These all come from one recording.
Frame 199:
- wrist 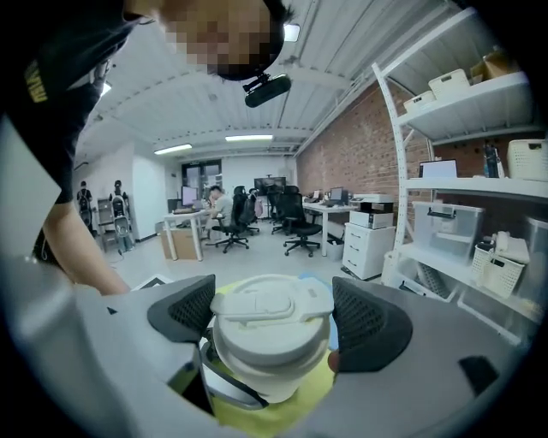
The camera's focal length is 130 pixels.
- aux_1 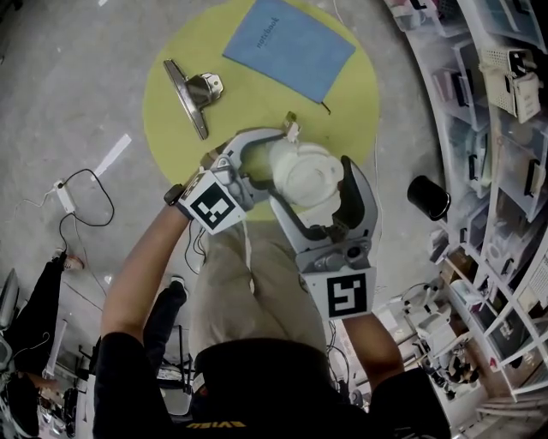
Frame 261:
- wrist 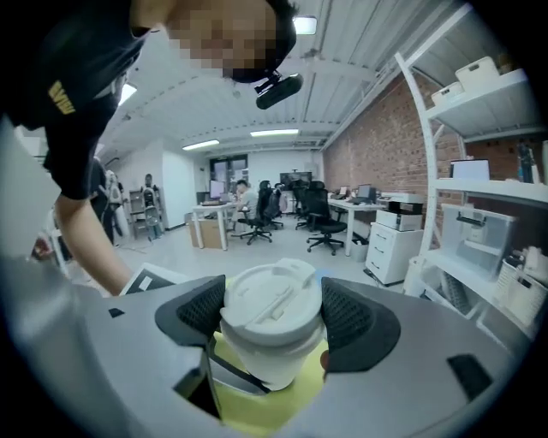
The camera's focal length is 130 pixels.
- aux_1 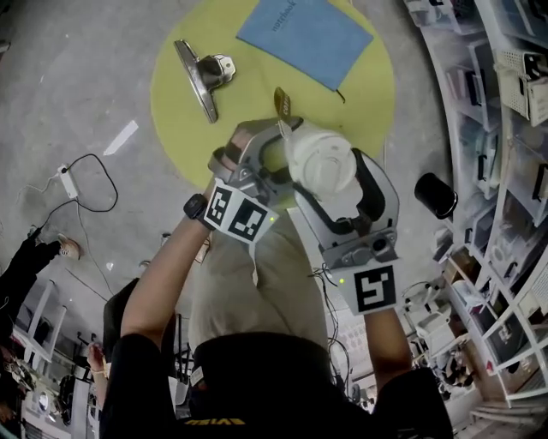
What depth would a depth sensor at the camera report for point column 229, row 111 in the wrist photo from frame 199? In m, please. Approx. 2.30 metres
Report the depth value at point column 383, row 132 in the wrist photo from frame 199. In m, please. Approx. 1.18 metres
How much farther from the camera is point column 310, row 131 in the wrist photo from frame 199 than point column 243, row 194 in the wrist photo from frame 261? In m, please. 1.00 metres
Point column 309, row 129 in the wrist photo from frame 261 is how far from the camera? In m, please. Approx. 3.12 metres
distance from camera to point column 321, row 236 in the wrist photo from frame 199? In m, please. Approx. 2.76 metres
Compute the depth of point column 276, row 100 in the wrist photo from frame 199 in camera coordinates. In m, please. Approx. 2.10 metres
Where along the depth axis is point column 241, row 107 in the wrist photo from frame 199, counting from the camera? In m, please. Approx. 2.23 metres
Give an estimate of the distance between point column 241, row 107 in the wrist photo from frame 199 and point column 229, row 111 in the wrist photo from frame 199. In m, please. Approx. 0.29 metres
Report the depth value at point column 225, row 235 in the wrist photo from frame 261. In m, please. Approx. 2.08 metres
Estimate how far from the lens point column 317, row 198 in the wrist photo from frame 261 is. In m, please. Approx. 2.20 metres
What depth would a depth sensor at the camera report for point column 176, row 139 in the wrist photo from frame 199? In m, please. Approx. 2.98 metres
